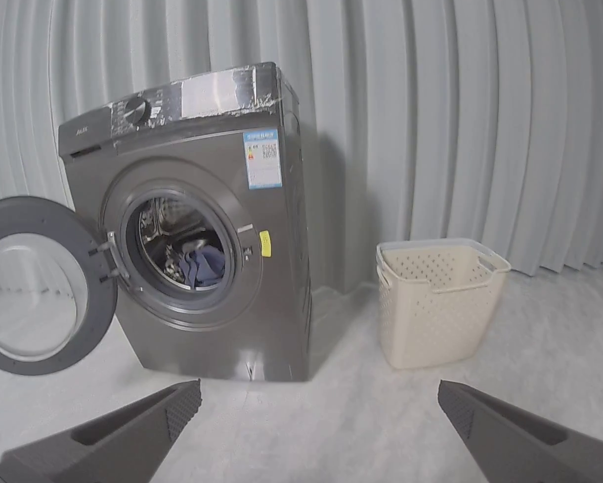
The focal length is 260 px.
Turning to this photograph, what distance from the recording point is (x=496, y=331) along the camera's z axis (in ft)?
2.667

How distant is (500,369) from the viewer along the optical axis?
0.649 m

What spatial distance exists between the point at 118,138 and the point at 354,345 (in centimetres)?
93.6

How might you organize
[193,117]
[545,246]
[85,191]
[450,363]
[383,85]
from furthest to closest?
[545,246] → [383,85] → [450,363] → [85,191] → [193,117]

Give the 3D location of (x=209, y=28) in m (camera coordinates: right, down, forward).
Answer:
(-0.381, -0.873, 0.845)

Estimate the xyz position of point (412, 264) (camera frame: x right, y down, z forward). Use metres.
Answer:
(0.389, 0.077, 0.851)

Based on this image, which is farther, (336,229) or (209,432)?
(336,229)

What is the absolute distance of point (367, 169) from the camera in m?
1.041

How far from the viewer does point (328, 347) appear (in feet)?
2.873

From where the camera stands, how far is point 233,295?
0.616m

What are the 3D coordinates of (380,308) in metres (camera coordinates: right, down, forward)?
(0.261, 0.221, 0.811)

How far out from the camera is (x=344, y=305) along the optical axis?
110.8 cm

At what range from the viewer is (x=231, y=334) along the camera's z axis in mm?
661

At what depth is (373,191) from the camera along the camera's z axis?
3.489 feet

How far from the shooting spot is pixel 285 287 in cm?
58.8

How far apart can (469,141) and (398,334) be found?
843mm

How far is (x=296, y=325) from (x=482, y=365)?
2.137 feet

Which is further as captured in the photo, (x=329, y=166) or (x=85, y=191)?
(x=329, y=166)

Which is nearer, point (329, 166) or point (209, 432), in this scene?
point (209, 432)

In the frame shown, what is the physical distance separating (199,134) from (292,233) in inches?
10.99

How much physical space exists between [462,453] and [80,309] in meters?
1.042

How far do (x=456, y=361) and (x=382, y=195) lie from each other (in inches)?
27.80

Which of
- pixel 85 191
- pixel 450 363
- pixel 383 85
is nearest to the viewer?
pixel 85 191
